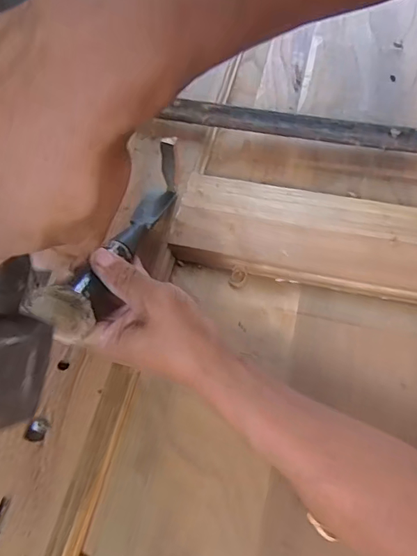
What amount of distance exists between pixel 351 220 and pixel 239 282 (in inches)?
5.43

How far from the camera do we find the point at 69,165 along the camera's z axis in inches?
6.59

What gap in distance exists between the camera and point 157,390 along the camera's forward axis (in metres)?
0.403

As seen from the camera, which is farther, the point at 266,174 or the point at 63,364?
the point at 266,174

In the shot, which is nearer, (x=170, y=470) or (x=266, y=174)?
(x=170, y=470)

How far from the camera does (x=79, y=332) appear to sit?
329mm

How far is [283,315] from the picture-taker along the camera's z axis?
445 millimetres

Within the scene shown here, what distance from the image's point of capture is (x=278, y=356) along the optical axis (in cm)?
41.8

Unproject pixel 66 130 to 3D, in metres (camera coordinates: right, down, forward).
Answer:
(-0.049, -0.050, 0.161)

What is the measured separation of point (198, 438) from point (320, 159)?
0.342 metres

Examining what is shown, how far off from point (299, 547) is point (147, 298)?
219mm

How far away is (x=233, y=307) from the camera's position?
0.452 m

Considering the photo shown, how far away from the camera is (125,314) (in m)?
0.353

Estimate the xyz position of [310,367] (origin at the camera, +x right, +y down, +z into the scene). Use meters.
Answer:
(0.090, 0.083, 0.412)

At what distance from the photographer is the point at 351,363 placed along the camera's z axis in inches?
16.35

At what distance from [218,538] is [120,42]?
13.36 inches

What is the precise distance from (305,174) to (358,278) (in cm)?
14.6

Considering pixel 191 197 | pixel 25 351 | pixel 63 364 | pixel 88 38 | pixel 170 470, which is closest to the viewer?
pixel 88 38

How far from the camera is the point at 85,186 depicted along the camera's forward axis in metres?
0.175

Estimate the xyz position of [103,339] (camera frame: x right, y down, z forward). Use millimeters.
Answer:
(-79, 48, 342)

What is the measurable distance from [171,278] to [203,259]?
0.039 meters

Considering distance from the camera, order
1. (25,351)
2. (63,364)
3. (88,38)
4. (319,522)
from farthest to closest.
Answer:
(63,364), (319,522), (25,351), (88,38)

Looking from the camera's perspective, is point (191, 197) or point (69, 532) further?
point (191, 197)
